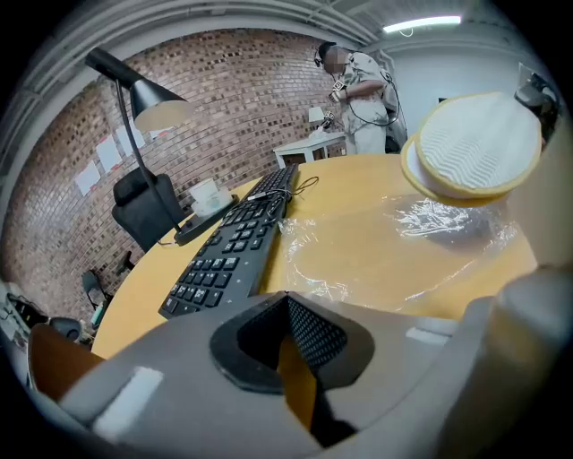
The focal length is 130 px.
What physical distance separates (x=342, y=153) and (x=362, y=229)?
2.469 metres

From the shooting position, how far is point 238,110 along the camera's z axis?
3.517ft

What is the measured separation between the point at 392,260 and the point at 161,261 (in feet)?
1.329

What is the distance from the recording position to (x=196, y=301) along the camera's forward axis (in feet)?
0.333

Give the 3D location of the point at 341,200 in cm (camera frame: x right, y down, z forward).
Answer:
(9.4, -4.5, 21.3)

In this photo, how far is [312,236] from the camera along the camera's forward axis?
0.152 metres

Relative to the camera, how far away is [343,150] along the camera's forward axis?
2.038m

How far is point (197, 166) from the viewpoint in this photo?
1093mm

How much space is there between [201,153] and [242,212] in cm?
130.0

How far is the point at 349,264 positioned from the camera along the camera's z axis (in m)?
0.120

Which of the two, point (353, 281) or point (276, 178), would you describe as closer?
point (353, 281)

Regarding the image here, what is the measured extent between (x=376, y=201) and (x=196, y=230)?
350mm

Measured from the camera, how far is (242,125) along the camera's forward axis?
1157 mm

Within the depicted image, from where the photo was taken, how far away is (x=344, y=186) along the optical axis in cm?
25.0

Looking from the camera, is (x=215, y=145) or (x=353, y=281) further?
(x=215, y=145)

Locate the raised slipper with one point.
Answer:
[470, 144]

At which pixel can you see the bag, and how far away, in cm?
[384, 251], 11.9 cm

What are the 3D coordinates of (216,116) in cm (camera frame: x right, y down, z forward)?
(-66.2, -106.1, 99.5)

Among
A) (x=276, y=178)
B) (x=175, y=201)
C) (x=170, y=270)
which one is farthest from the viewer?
(x=175, y=201)
